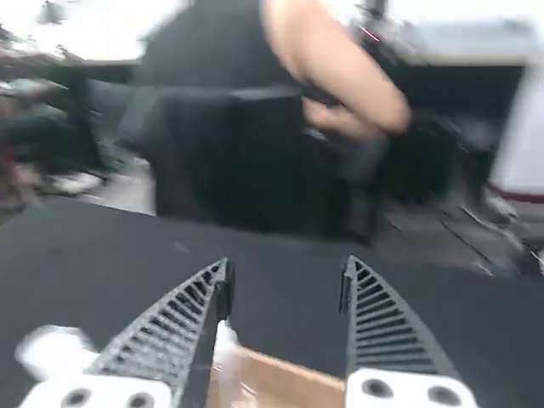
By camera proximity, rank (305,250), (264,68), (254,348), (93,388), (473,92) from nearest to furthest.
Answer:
(93,388), (254,348), (305,250), (264,68), (473,92)

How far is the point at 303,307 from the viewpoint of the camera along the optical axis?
1.405 ft

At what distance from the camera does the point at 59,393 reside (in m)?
0.07

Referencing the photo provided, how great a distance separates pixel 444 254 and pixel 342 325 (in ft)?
3.64

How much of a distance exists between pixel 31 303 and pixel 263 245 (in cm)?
29.3

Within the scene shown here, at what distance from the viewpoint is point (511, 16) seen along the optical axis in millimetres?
1311

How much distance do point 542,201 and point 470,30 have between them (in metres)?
0.69

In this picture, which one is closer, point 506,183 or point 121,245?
point 121,245

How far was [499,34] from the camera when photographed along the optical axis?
1304 millimetres

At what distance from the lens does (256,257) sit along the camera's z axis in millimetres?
495

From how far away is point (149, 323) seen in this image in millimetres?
96

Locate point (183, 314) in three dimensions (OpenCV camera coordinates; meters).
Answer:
(-0.022, 0.030, 0.099)

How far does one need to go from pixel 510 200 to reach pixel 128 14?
82.06 inches

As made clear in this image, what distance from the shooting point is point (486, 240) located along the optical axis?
1391 millimetres

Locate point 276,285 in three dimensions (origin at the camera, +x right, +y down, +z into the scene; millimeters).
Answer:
(11, 102, 455)

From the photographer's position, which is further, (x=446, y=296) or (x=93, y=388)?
(x=446, y=296)

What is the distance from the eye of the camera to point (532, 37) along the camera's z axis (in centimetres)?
128.6

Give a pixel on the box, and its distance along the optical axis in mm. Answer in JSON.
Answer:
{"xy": [281, 388], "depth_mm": 329}
